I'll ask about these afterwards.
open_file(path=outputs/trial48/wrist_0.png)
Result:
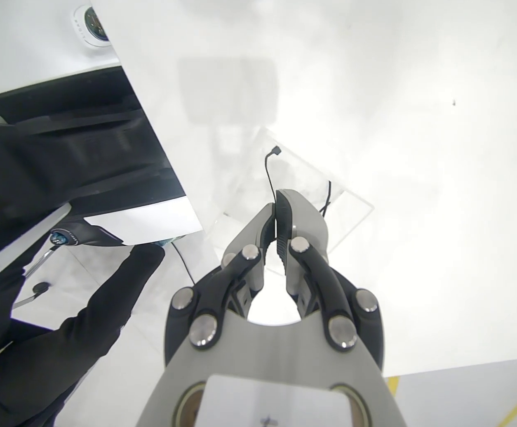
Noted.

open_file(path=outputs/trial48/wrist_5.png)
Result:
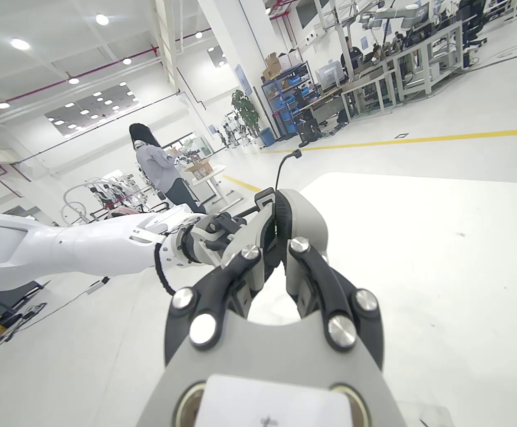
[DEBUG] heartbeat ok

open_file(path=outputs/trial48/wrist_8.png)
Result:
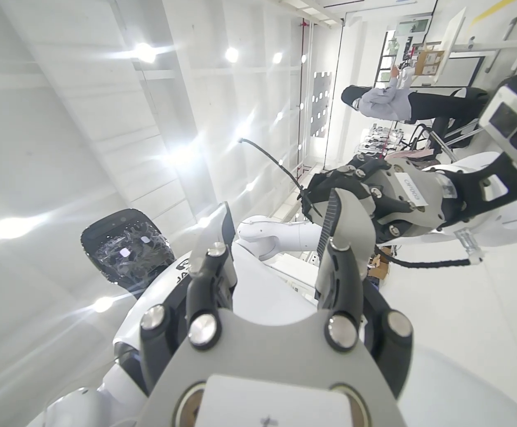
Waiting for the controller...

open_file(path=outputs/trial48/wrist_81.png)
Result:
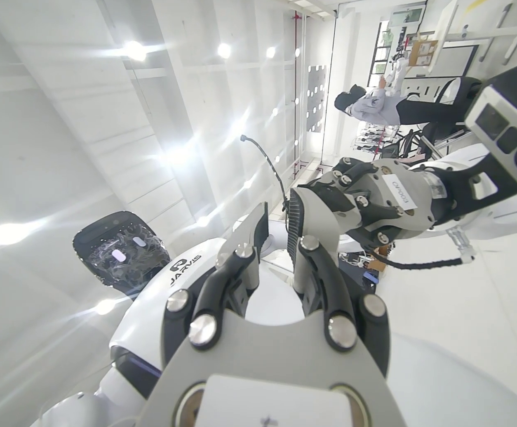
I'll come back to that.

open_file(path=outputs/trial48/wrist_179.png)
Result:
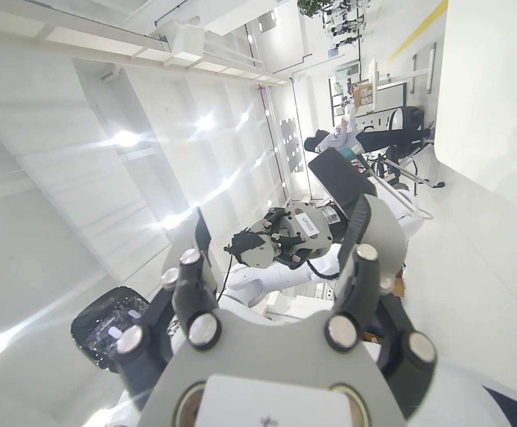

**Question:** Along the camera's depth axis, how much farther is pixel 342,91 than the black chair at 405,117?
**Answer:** 137.9 in

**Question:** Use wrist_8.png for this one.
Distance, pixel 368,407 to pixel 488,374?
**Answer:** 78.0 in

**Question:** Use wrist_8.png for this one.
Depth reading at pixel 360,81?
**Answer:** 195.6 in

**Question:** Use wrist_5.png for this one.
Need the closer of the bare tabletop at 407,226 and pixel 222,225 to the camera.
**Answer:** pixel 222,225

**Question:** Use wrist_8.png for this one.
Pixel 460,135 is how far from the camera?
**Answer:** 71.4 in

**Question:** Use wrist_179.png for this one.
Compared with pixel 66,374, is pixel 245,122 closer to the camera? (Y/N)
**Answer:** N

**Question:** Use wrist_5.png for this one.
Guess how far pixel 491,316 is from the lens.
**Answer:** 8.6 in

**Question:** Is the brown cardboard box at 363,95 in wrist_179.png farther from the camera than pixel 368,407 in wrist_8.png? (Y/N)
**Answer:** Y

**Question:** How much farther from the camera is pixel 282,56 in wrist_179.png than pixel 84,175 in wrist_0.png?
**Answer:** 205.8 in

